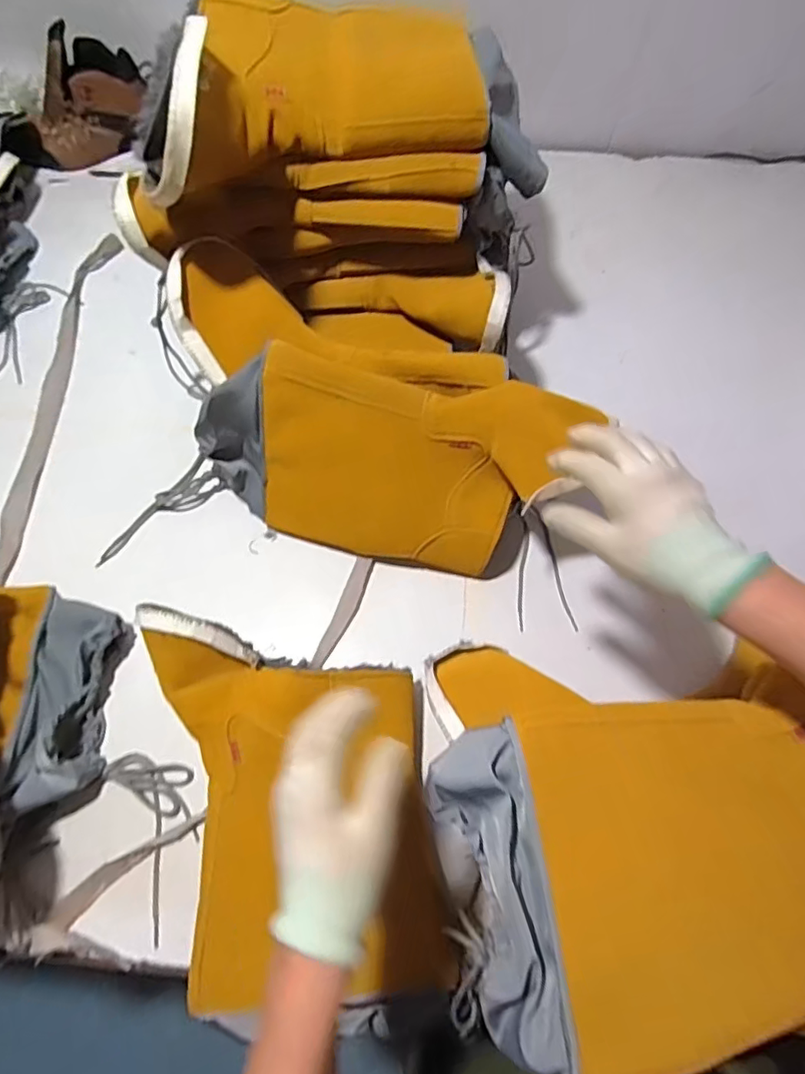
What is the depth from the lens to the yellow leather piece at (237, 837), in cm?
51.5
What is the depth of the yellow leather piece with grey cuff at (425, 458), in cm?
60.9
